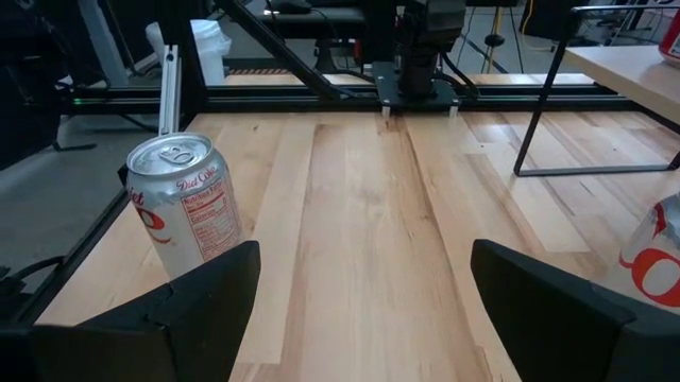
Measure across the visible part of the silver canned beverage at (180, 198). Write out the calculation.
Physical size ≈ 6.2 cm
Edge pixels: (141, 218), (229, 175)
Size in pixels = √((229 − 141)² + (218 − 175)²) = 98 px
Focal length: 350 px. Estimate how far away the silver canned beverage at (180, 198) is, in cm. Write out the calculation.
Distance = focal length × physical size ÷ size in pixels = 350 × 6.2 ÷ 98 = 22.1 cm
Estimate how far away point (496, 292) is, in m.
0.093
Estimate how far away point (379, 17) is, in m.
0.873
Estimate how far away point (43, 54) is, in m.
0.521
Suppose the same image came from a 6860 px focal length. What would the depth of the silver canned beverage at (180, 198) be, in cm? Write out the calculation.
Distance = focal length × physical size ÷ size in pixels = 6860 × 6.2 ÷ 98 = 434.0 cm
